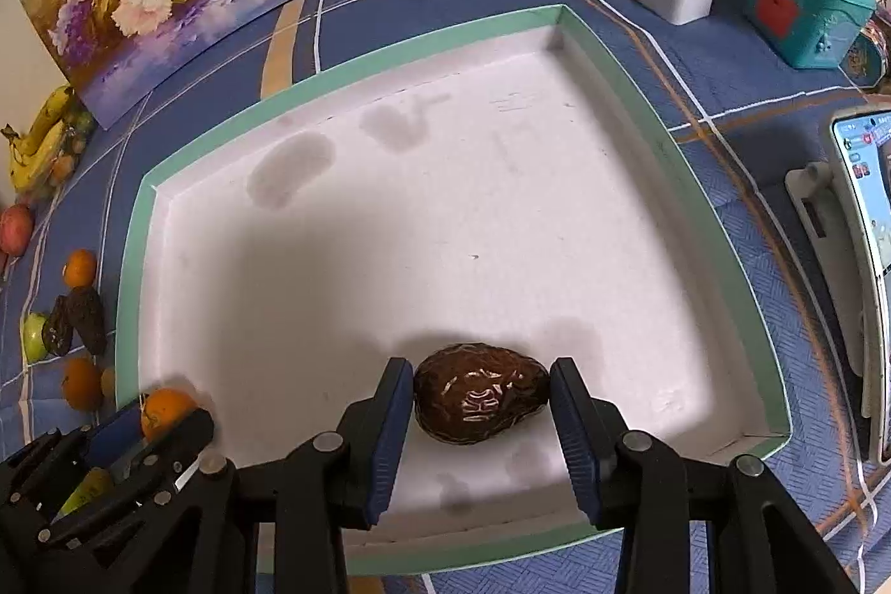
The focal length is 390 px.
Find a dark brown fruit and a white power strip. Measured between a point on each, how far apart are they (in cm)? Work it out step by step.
Dark brown fruit: at (473, 389), depth: about 11.5 cm
White power strip: at (683, 0), depth: about 19.0 cm
Gap in the image plane: about 25.6 cm
Depth gap = 19.0 - 11.5 = 7.5 cm
Straight-line distance = sqrt(gap in the image plane^2 + depth gap^2) = sqrt(25.6^2 + 7.5^2) = 26.7 cm
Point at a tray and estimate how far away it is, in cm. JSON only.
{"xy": [484, 179], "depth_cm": 17.6}
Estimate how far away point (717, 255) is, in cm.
12.7
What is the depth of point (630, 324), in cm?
14.3
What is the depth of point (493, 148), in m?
0.182
